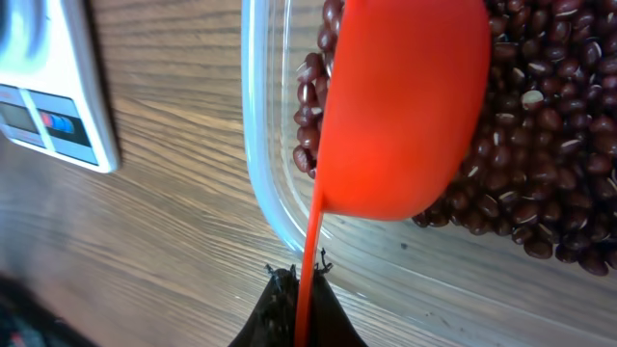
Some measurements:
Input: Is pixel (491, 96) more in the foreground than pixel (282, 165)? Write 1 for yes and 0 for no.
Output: 1
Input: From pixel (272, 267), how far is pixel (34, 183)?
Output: 315 mm
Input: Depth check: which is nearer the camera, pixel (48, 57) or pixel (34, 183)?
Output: pixel (48, 57)
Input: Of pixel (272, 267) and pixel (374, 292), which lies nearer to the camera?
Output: pixel (374, 292)
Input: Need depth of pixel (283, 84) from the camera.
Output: 164 mm
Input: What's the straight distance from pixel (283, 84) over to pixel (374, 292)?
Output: 129 mm
